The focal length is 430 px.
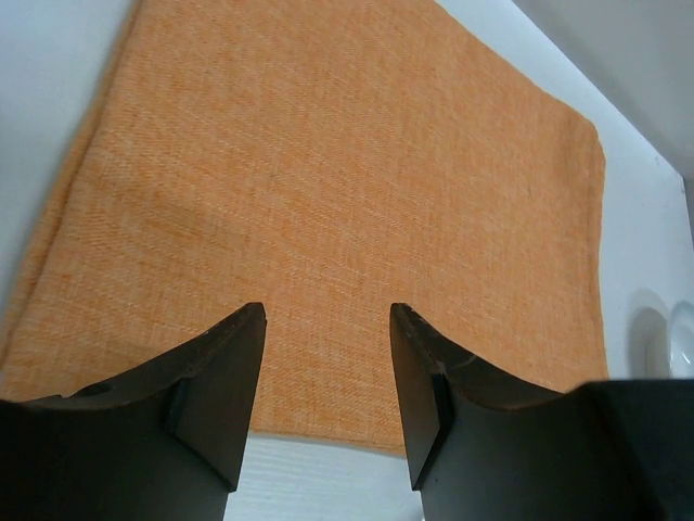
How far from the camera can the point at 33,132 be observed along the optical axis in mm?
191

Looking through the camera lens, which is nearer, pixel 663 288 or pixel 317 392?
pixel 317 392

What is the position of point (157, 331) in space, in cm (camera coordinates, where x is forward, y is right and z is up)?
(19.2, -8.8, -3.0)

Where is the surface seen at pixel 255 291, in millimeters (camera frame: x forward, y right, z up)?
(228, -51, -13)

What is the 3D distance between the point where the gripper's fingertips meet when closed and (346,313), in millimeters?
111

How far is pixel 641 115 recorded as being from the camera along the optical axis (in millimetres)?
652

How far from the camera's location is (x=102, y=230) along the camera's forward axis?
183 mm

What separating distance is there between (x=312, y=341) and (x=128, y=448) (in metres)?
0.185

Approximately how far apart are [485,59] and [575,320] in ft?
0.865

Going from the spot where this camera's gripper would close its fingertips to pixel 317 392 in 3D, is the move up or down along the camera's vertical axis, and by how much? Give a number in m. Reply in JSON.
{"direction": "down", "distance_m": 0.052}

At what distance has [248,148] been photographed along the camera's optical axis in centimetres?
24.4

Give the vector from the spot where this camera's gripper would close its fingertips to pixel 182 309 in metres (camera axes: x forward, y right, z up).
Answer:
(0.053, -0.074, -0.005)

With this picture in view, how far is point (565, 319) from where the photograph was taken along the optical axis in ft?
1.281

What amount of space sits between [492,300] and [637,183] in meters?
0.399

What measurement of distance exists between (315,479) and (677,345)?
525 millimetres

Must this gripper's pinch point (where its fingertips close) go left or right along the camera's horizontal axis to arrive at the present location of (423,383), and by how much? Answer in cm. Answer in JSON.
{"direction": "right", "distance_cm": 2.2}

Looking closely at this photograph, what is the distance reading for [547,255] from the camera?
39.8 cm

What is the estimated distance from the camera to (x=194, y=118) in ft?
0.743

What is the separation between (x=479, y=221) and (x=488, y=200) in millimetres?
26

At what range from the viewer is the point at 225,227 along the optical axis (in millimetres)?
225

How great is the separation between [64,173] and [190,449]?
0.163m

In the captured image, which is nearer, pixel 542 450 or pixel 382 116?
pixel 542 450

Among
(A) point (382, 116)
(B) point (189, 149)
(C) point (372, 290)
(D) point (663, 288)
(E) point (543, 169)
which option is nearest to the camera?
(B) point (189, 149)

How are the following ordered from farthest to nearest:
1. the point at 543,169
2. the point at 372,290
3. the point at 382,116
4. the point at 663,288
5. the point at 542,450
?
1. the point at 663,288
2. the point at 543,169
3. the point at 382,116
4. the point at 372,290
5. the point at 542,450

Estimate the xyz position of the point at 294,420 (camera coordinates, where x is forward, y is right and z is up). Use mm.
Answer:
(216, -28, -79)

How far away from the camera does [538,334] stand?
0.366 meters
